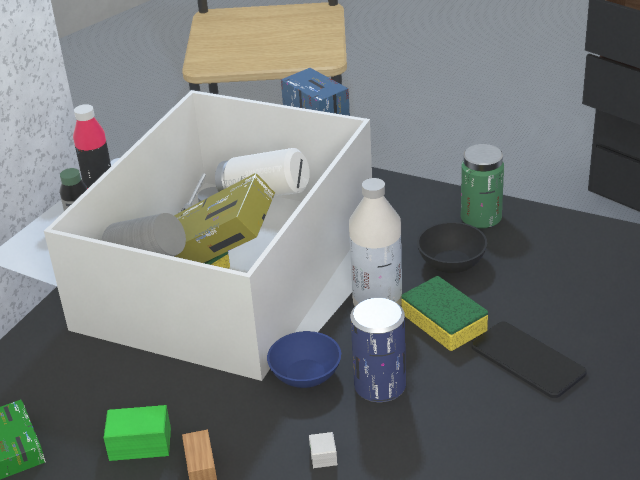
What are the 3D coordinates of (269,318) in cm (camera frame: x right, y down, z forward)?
(-6.5, 10.1, 144.0)

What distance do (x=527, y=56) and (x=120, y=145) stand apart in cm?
144.6

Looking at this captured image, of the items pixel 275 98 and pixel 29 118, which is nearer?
pixel 29 118

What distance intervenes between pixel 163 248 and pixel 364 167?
34.7 cm

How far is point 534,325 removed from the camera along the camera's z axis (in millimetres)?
1515

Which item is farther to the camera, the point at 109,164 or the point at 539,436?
the point at 109,164

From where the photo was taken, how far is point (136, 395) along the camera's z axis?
4.754ft

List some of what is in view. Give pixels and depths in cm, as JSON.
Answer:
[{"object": "can", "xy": [378, 349], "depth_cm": 135.5}, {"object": "block", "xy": [137, 433], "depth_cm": 133.4}]

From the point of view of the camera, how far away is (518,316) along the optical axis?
1.53 metres

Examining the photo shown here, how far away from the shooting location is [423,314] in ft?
4.92

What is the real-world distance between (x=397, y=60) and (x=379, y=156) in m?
0.64

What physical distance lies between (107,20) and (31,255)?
2837mm

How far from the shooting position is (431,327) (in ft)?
4.91

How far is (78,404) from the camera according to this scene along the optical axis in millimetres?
1442

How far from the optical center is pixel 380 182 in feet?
4.81

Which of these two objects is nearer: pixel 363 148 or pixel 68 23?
pixel 363 148

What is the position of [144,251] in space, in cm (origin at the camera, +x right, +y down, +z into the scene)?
(-22.1, 1.4, 141.3)

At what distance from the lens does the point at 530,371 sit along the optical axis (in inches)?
56.32
